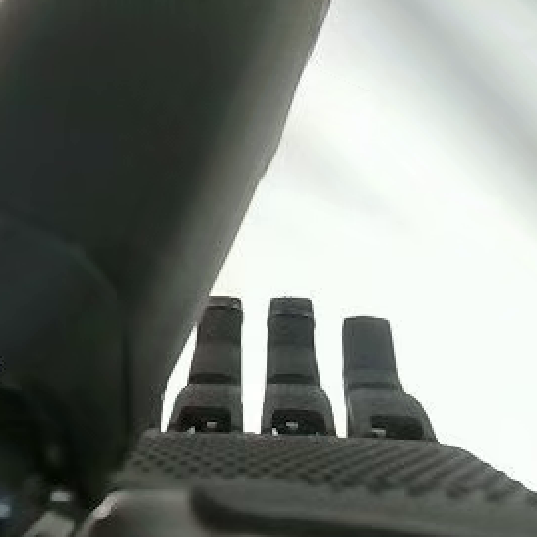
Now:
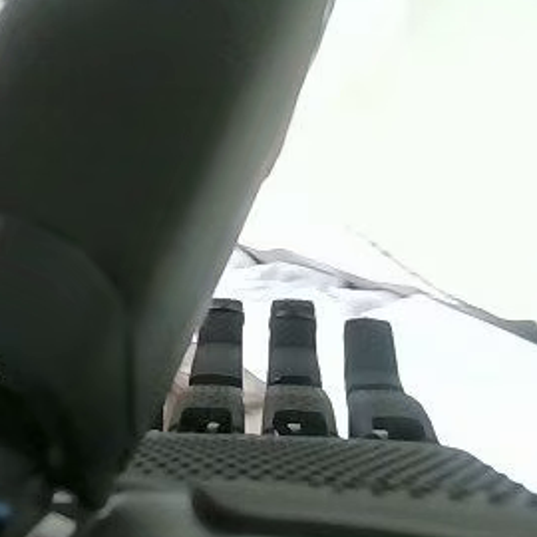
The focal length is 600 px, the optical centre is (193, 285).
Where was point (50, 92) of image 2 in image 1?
on the gripper
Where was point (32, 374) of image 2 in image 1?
on the gripper
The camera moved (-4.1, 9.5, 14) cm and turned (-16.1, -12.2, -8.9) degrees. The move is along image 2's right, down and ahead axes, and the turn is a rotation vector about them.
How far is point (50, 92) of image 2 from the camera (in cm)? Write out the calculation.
In image 1: it moves with the camera, so can't triangulate
Depth by eye ≈ 4.9 cm
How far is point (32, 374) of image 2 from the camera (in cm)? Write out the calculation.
In image 1: it moves with the camera, so can't triangulate
Depth by eye ≈ 4.3 cm
